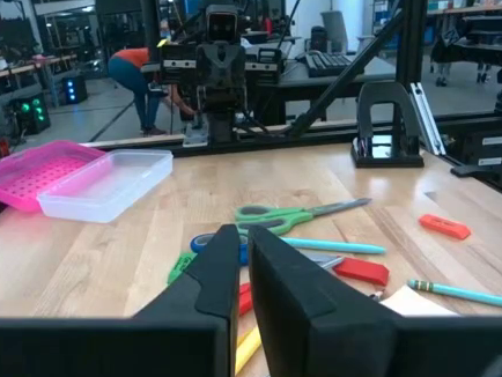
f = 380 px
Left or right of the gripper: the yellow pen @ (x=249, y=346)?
Right
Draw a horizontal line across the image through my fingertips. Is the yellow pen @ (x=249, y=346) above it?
No
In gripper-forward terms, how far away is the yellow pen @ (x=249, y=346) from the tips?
5.0 in
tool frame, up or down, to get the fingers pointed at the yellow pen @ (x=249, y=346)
Down
